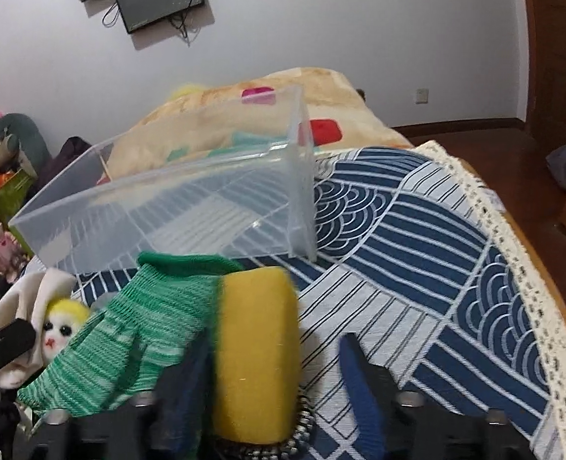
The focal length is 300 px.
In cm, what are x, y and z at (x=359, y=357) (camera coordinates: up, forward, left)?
(-4.0, 9.0, -2.5)

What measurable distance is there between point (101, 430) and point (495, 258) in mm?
196

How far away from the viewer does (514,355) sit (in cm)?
10.6

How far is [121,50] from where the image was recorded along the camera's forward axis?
1.20m

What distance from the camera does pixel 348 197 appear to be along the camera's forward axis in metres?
0.23

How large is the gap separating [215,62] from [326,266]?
149.7 centimetres

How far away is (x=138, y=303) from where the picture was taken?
0.381 ft

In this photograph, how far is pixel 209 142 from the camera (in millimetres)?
308

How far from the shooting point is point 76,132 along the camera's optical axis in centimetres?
139.9

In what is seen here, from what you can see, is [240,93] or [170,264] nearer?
[170,264]

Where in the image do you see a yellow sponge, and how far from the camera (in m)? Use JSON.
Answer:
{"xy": [255, 355], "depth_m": 0.099}

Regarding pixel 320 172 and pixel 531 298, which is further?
pixel 320 172

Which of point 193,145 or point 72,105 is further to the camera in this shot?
point 72,105

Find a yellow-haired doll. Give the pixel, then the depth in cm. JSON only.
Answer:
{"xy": [60, 325], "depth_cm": 13.6}

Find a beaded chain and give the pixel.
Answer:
[283, 443]

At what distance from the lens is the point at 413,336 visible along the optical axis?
12.9 centimetres

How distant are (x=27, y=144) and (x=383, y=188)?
1860 millimetres

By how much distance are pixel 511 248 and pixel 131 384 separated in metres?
0.22

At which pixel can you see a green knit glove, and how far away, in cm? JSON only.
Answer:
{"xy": [124, 350], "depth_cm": 9.5}

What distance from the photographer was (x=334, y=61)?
1.40m

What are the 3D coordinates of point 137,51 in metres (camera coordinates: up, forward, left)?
(0.929, 1.226, 0.716)
